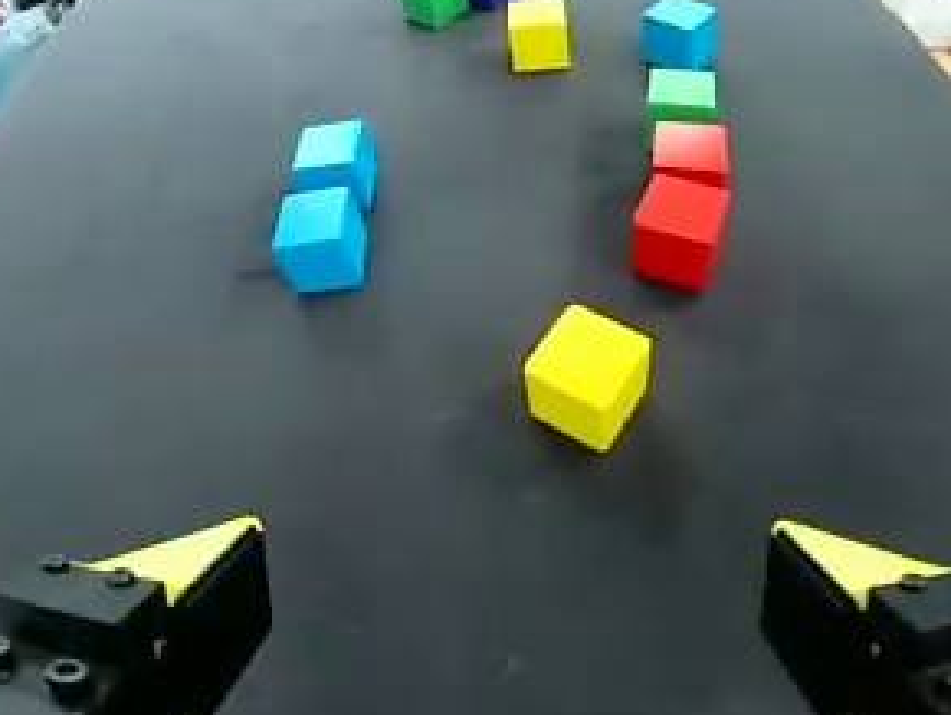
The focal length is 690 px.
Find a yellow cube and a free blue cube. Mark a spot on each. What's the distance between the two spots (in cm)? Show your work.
Yellow cube: at (588, 372), depth ~ 21.2 cm
Free blue cube: at (319, 241), depth ~ 26.3 cm
Difference across the image ~ 10.8 cm
Depth difference = 26.3 - 21.2 = 5.1 cm
Total distance = sqrt(difference across the image**2 + depth difference**2) = sqrt(10.8**2 + 5.1**2) = 11.9 cm
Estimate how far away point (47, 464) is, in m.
0.239
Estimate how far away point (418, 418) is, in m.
0.242
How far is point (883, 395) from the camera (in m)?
0.226
